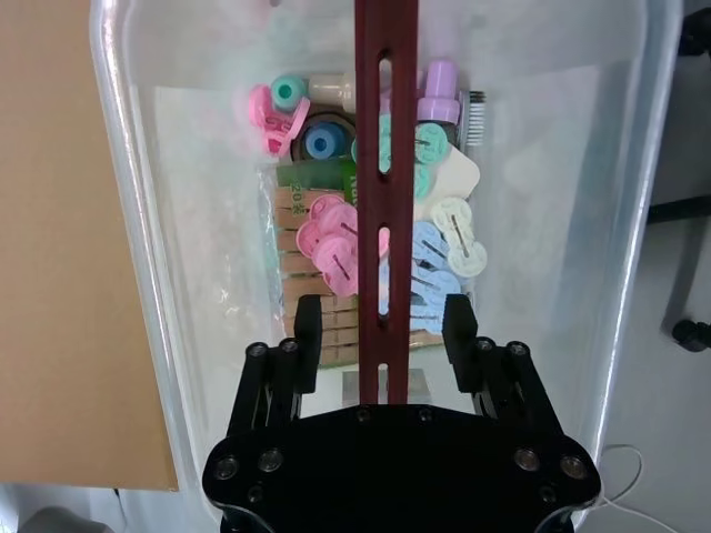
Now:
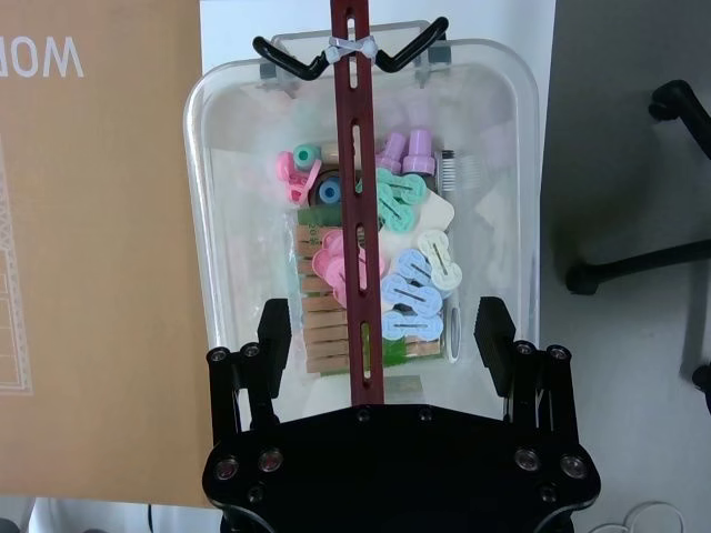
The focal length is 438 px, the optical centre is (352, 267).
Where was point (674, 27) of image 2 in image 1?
out of view
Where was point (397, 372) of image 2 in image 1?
hidden
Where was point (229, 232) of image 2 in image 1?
[180, 212]
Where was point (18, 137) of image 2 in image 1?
out of view
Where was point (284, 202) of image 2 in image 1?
[259, 155]
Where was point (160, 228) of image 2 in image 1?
[97, 179]
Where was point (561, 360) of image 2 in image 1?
on the gripper
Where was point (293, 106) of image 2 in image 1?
[271, 18]
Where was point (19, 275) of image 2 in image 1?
out of view
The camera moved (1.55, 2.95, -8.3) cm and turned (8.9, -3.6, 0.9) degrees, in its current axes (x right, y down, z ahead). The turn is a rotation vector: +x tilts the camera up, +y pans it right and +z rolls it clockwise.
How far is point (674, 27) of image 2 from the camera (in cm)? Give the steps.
Match in image 1: out of view, so can't triangulate
Depth by eye ≈ 87.8 cm
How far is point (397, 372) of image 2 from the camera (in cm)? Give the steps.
Match in image 1: hidden, so can't triangulate
Depth by eye ≈ 40.4 cm
